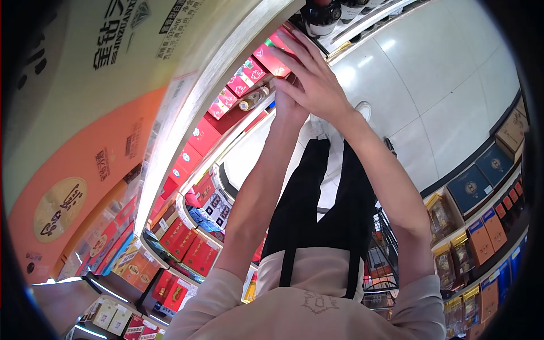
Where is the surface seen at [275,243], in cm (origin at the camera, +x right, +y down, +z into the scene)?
(1.8, 23.0, 51.2)

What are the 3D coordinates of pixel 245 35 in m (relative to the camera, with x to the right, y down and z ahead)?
(-0.021, -0.115, 0.115)

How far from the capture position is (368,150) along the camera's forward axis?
0.251 meters

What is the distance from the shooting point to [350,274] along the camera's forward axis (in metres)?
0.375

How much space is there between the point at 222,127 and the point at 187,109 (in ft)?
0.749

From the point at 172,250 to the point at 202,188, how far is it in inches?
19.43

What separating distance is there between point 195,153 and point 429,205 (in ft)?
5.103

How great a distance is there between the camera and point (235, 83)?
0.317 m

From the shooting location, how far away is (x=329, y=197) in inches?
47.82

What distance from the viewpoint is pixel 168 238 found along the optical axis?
0.930 meters

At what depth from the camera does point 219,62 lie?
135mm

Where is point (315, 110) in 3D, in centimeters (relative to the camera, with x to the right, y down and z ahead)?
(7.9, -10.2, 28.0)

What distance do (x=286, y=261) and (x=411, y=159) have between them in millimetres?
1086

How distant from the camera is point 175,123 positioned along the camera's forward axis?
0.192m

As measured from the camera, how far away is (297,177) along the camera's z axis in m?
0.691

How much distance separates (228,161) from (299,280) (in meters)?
1.170

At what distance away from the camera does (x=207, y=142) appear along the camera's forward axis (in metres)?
0.396

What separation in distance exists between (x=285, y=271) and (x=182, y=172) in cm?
41.7
